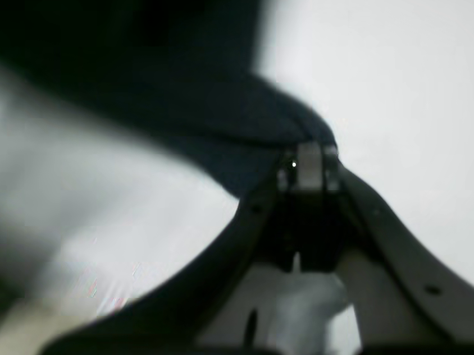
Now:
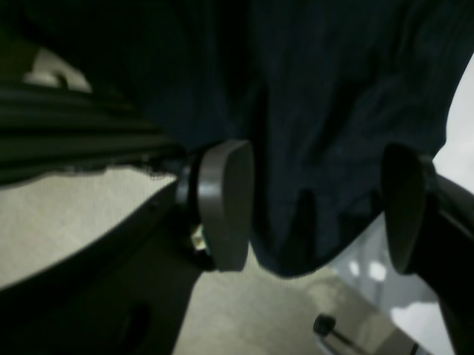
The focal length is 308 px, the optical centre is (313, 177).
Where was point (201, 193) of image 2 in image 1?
moved
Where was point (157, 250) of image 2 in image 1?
on the gripper
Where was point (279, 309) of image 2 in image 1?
out of view
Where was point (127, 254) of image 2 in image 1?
on the gripper
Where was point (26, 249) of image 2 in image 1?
out of view
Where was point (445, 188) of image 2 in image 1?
on the gripper
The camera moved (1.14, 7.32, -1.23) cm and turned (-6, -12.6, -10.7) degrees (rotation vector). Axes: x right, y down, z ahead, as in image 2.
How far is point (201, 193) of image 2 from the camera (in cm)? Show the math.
Same point in image 1: it moved, so can't triangulate
Depth ~ 8.4 cm
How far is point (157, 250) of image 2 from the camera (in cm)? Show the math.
Same point in image 1: it moves with the camera, so can't triangulate
Depth ~ 7.2 cm
